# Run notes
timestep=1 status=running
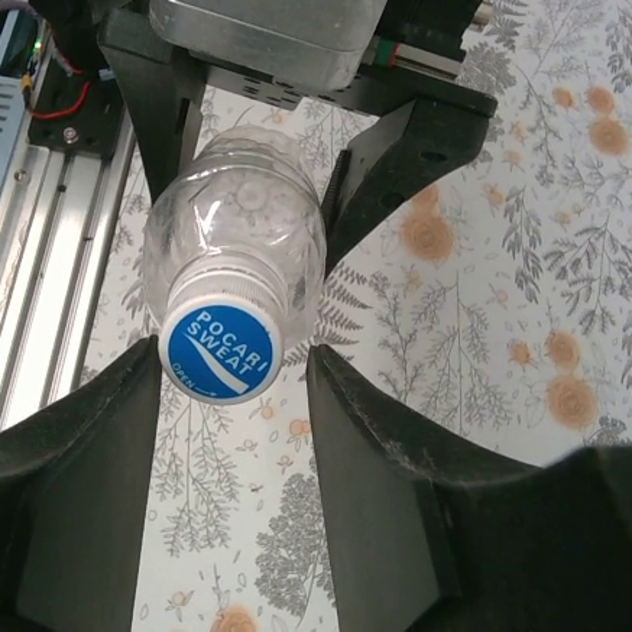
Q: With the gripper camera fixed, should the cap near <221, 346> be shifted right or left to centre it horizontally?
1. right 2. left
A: 1.
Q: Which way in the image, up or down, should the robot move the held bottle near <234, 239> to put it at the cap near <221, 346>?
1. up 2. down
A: 2.
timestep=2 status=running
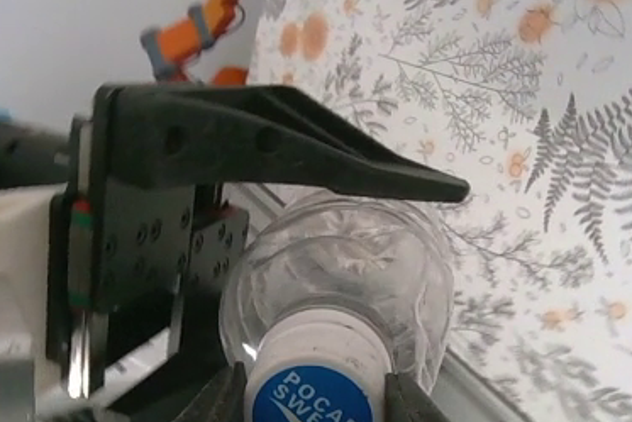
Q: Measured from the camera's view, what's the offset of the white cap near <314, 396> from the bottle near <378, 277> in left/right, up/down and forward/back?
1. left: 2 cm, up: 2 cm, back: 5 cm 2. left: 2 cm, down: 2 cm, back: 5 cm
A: 2.
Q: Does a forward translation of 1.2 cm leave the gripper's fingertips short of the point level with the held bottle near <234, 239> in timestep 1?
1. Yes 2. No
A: 1.
